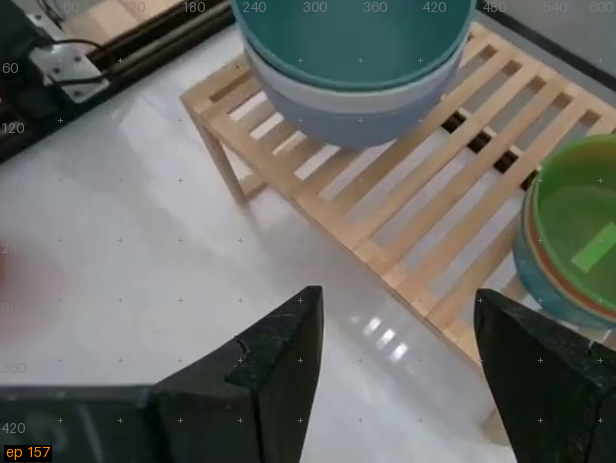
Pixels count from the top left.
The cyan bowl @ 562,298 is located 0.172 m from the end effector's fingertips.
